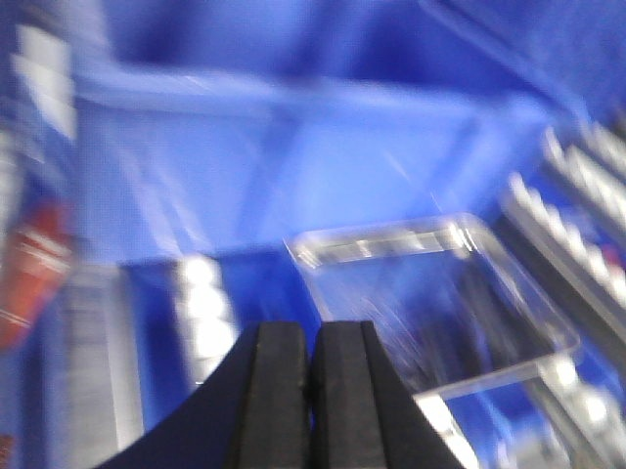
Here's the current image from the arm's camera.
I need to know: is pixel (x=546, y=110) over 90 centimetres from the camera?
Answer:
no
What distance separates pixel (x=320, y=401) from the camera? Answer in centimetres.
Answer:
8.4 centimetres
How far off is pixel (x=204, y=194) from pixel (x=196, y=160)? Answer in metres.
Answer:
0.039 metres
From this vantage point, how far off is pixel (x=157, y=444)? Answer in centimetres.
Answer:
6.9 centimetres
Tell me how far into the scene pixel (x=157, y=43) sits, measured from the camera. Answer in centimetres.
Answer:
53.6 centimetres
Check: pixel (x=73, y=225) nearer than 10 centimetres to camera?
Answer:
no
